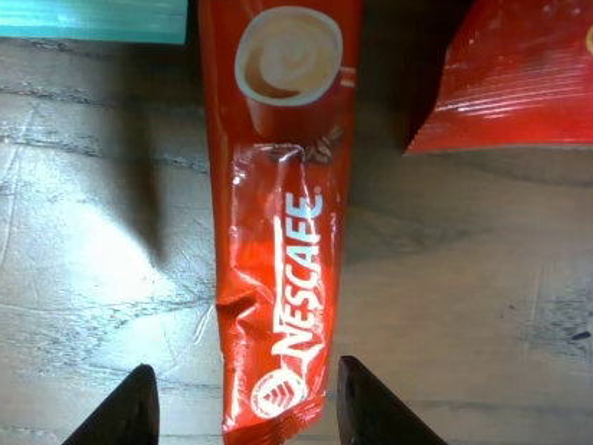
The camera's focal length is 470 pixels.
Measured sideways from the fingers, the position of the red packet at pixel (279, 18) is 0.7 cm right.
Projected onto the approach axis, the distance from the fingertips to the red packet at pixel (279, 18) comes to 0.8 cm.
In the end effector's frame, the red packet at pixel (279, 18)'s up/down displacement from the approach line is 7.1 cm up.
